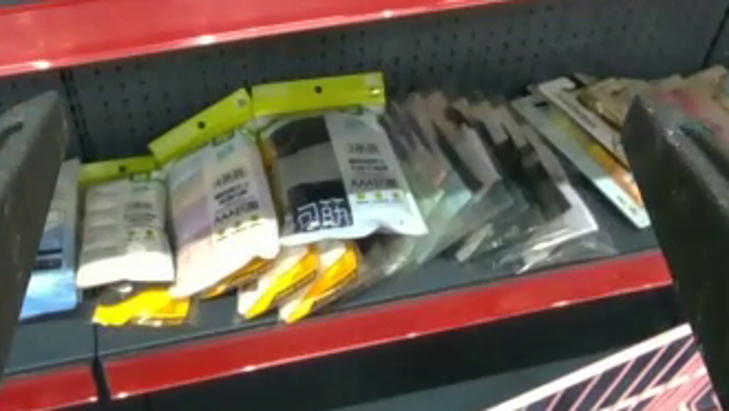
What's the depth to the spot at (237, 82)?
About 85.4 centimeters from the camera.

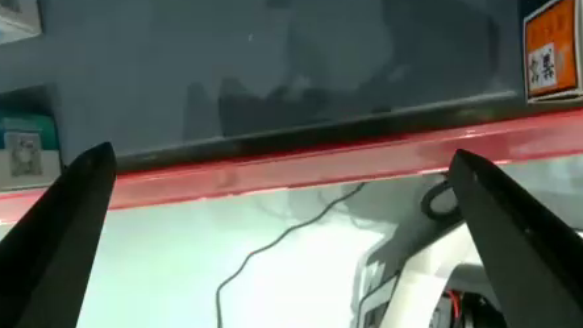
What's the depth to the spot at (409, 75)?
About 19.2 centimeters from the camera.

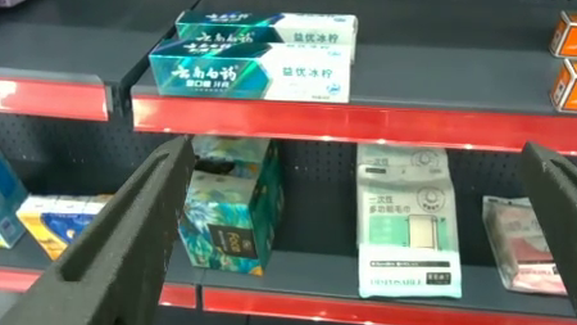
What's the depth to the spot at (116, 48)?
About 53.3 centimeters from the camera.

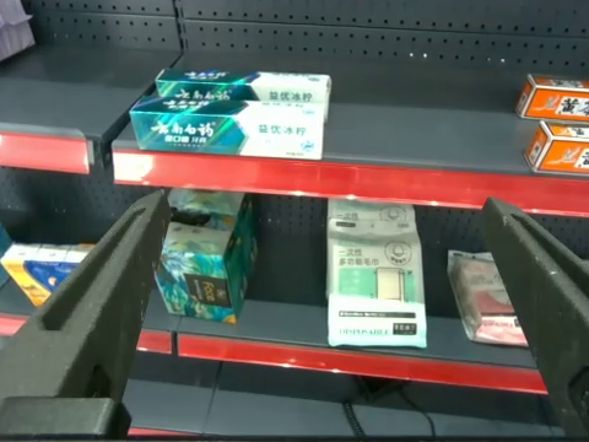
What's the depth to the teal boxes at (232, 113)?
About 42.1 centimeters from the camera.

